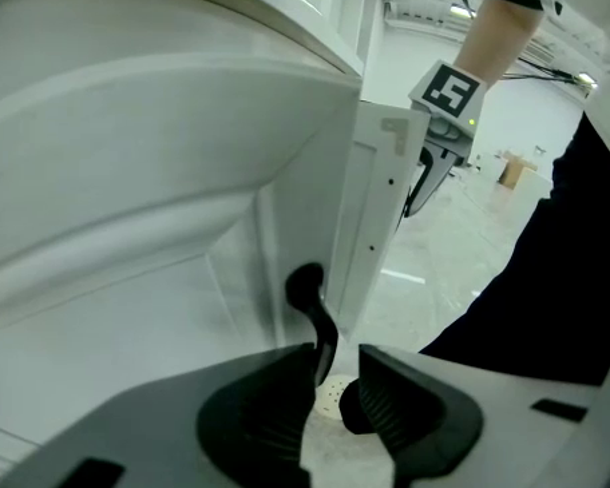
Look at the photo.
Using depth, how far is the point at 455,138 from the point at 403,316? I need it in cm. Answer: 76.7 centimeters
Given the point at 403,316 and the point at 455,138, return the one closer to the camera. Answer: the point at 455,138
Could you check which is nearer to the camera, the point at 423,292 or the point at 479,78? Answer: the point at 479,78
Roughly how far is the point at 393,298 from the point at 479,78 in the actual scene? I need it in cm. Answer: 85.6 centimeters
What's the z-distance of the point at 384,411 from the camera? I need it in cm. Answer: 7.6 centimeters
